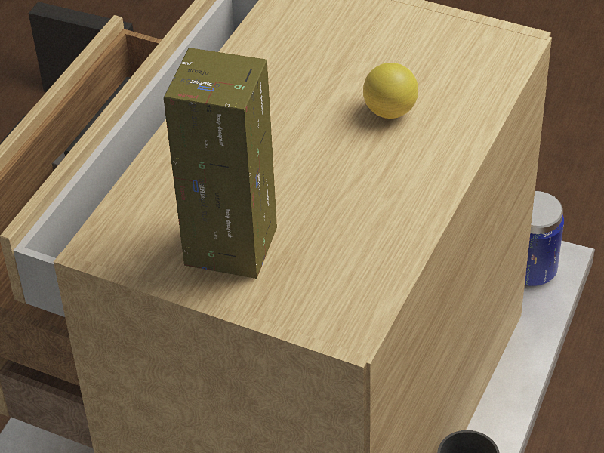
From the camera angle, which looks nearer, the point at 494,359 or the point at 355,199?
the point at 355,199

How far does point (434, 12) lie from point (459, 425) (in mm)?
489

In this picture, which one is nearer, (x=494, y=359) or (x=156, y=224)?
(x=156, y=224)

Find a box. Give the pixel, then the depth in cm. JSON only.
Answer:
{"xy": [222, 161], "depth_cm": 132.8}

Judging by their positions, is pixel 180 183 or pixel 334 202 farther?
pixel 334 202

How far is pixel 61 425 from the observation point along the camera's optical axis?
1.71 meters

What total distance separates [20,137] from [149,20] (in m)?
1.91

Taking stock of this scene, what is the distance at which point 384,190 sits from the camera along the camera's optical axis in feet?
4.94

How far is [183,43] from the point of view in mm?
1727

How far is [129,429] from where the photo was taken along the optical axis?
1601mm

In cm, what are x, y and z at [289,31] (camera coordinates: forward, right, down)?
(168.4, -1.4, -21.4)

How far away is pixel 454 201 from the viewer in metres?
1.49

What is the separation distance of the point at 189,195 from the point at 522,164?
49.0 cm

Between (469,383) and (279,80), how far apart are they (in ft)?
1.45

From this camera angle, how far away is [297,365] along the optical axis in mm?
1390

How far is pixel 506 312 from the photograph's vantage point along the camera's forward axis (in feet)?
6.18

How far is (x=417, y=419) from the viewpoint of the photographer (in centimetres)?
159.4

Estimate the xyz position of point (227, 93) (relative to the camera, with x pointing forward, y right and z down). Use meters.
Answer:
(1.293, -0.063, -0.112)
